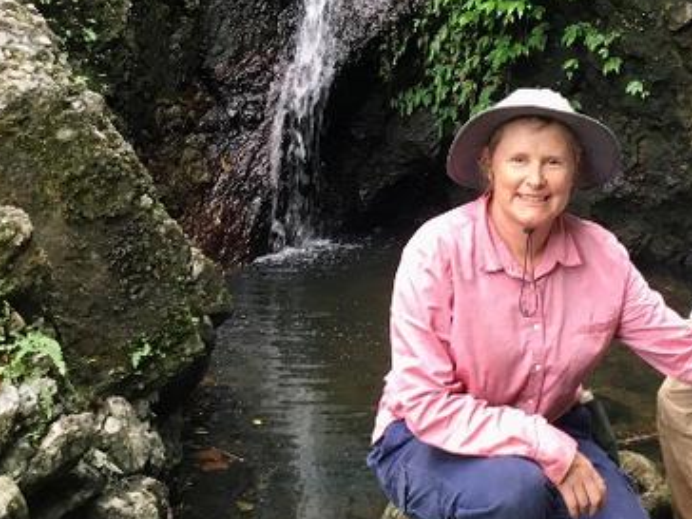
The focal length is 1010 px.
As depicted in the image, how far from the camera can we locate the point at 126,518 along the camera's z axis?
398 cm

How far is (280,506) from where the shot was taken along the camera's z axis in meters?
5.14

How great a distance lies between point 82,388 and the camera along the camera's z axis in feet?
15.2

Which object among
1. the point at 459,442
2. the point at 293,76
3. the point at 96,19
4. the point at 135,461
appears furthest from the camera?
the point at 293,76

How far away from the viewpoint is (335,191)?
11172 mm

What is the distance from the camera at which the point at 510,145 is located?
272 cm

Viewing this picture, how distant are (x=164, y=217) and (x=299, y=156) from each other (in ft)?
19.5

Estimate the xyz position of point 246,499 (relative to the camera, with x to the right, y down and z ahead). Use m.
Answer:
(-0.50, 1.22, 5.21)

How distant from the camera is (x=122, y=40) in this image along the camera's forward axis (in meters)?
8.60

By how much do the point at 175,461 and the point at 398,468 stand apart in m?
2.71

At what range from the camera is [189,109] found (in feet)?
33.4

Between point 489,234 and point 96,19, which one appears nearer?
point 489,234

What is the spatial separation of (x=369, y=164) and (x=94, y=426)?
7.50 m

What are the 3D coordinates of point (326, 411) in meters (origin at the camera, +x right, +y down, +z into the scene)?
(-0.12, 0.92, 6.13)

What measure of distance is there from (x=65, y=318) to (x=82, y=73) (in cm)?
394

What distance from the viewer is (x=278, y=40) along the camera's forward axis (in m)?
10.7

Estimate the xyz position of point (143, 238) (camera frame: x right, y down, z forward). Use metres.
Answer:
(-0.95, -0.10, 4.89)

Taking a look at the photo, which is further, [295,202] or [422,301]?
[295,202]

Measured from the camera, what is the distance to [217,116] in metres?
10.4

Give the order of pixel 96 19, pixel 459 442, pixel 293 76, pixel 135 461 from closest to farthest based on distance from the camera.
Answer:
pixel 459 442 → pixel 135 461 → pixel 96 19 → pixel 293 76

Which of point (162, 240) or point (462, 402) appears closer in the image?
point (462, 402)

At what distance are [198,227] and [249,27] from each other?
88.2 inches

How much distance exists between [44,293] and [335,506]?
5.94 feet
